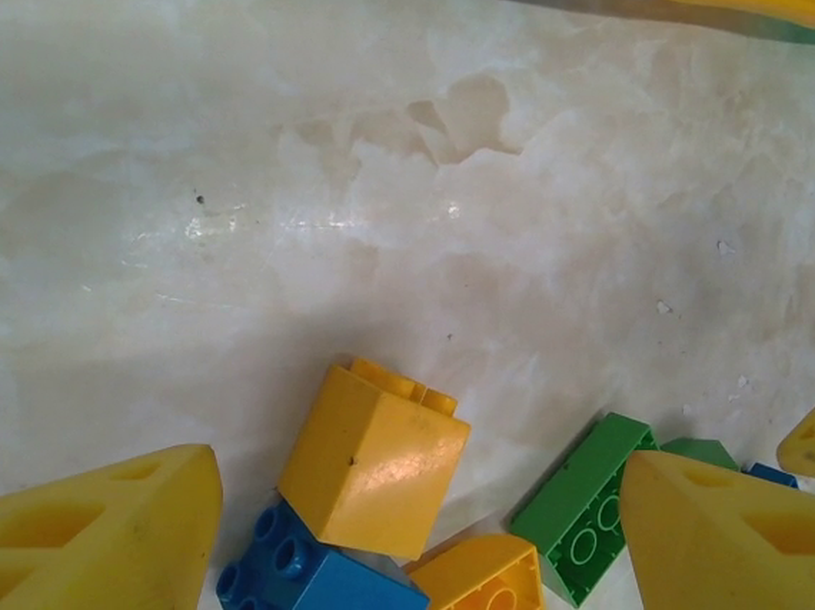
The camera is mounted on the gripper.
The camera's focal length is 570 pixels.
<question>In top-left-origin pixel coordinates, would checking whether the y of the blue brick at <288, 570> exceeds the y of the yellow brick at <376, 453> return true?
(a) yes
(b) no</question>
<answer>a</answer>
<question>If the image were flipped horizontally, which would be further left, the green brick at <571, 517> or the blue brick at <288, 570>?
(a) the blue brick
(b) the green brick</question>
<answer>b</answer>
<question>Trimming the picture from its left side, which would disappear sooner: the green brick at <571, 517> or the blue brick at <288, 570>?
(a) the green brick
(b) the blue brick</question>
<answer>b</answer>
